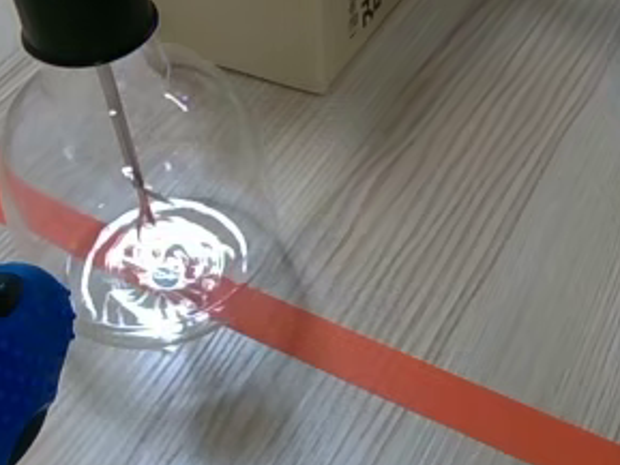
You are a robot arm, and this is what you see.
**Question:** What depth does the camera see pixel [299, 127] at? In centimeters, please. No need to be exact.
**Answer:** 39

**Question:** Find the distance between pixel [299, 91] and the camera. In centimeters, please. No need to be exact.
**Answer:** 41

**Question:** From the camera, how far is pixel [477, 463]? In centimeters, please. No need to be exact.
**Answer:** 28

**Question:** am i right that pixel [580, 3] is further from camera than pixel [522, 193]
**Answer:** Yes.

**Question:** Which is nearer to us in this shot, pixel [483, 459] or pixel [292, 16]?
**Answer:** pixel [483, 459]

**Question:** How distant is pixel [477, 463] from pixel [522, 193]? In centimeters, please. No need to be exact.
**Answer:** 12

